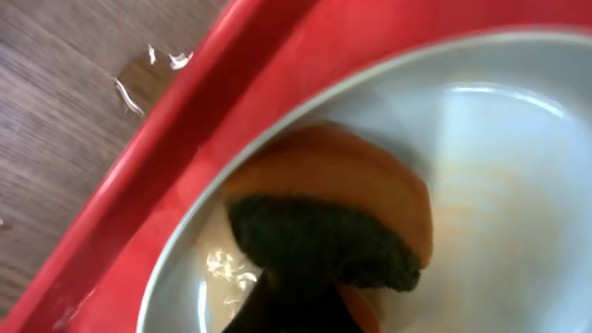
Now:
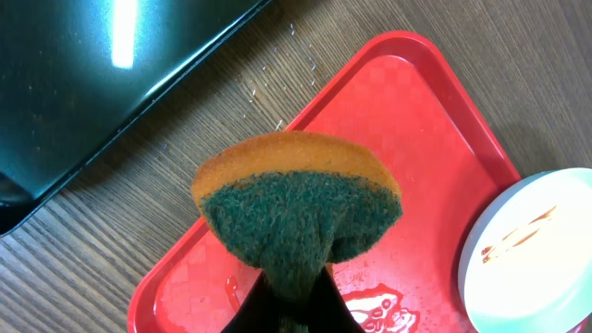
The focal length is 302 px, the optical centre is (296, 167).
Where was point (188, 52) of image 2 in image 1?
out of view
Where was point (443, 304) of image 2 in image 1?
out of view
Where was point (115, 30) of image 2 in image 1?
out of view
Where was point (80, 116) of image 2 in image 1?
out of view
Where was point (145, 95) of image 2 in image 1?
out of view
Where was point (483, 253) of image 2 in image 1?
out of view
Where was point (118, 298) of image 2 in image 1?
out of view
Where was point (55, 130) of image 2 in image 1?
out of view
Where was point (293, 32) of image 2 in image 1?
out of view
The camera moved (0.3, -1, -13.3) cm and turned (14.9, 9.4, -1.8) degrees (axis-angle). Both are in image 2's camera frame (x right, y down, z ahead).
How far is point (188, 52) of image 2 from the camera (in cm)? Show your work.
Match in image 1: out of view, so can't triangulate
Depth ≈ 18.3 cm
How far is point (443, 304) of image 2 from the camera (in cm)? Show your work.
Match in image 1: out of view, so can't triangulate
Depth ≈ 28.1 cm
